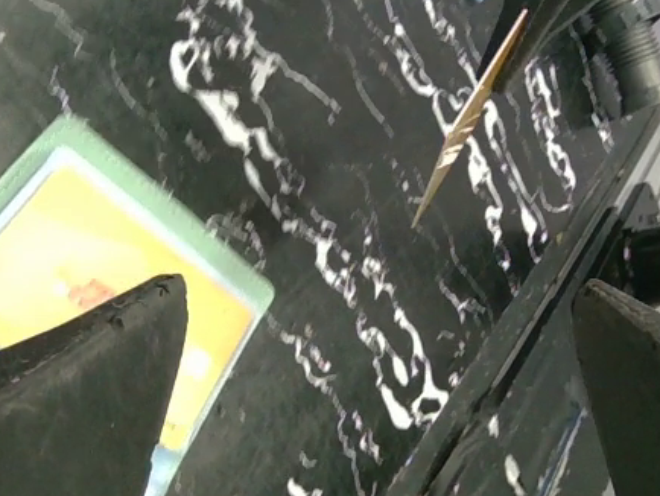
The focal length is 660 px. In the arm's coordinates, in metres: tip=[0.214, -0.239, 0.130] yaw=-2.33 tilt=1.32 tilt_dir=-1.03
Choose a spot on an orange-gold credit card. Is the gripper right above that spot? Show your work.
Orange-gold credit card: pixel (75, 250)
Where the gripper would land: (125, 337)
Error right in the picture ≈ -0.028 m
Error up in the picture ≈ 0.023 m
Picture right, in the arm's axes = (cos(yaw), sin(yaw)) = (cos(-2.33), sin(-2.33)) = (-0.688, -0.725)
Picture up, in the arm's axes = (-sin(yaw), cos(yaw)) = (0.725, -0.688)
Move = error right * picture right + error up * picture up = -0.028 * (-0.688, -0.725) + 0.023 * (0.725, -0.688) = (0.036, 0.004) m
Target = tip + move = (0.214, -0.239) + (0.036, 0.004) = (0.250, -0.235) m
Length of the move = sqrt(0.036^2 + 0.004^2) = 0.036 m
Lined up (within 0.02 m)? 0.036 >= 0.02, so no
